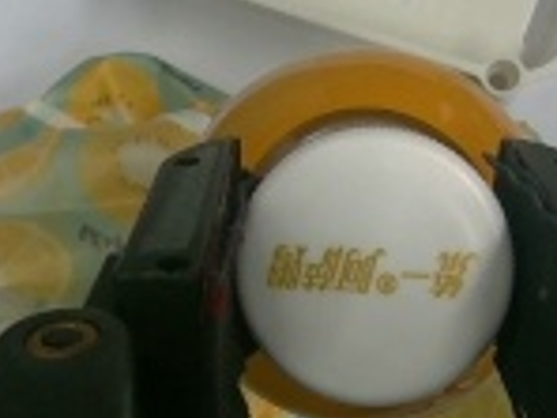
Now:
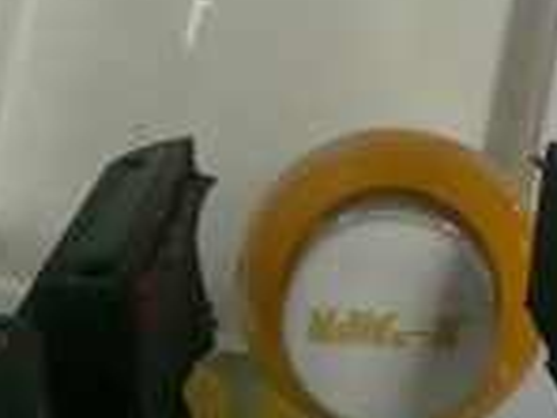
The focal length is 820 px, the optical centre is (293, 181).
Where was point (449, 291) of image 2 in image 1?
moved
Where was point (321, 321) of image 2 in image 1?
moved
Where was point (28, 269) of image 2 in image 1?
out of view
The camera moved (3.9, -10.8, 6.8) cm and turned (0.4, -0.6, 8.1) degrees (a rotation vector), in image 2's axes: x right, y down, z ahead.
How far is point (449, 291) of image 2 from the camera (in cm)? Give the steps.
Match in image 1: it moved, so can't triangulate
Depth ≈ 10.1 cm
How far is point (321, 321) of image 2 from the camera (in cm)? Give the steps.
Match in image 1: it moved, so can't triangulate
Depth ≈ 10.3 cm
